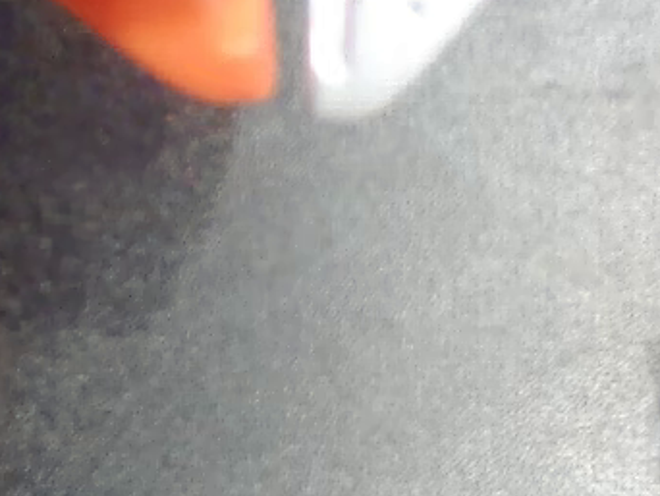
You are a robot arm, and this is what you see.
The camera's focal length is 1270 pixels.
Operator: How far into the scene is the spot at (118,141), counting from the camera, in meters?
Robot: 0.156 meters, roughly.
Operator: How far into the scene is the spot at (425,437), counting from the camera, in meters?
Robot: 0.154 meters, roughly.
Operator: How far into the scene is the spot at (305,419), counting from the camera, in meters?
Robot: 0.154 meters, roughly.
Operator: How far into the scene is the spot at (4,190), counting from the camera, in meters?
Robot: 0.156 meters, roughly.
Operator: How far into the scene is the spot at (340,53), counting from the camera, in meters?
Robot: 0.157 meters, roughly.
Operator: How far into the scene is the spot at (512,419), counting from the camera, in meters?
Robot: 0.154 meters, roughly.
